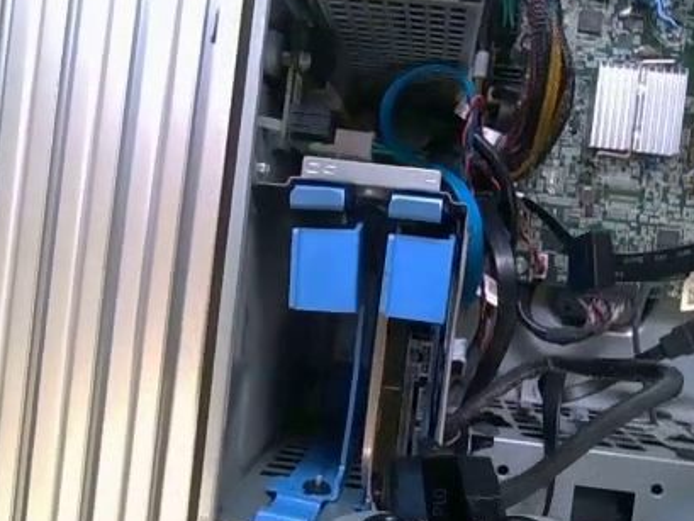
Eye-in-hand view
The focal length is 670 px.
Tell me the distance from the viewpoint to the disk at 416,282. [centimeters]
20.9 cm
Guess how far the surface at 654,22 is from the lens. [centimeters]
32.8 cm
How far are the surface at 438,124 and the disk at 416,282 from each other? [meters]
0.100 m
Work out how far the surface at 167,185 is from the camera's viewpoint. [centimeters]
38.0 cm
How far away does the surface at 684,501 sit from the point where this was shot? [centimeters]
25.1 cm
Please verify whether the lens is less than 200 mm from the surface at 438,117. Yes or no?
No
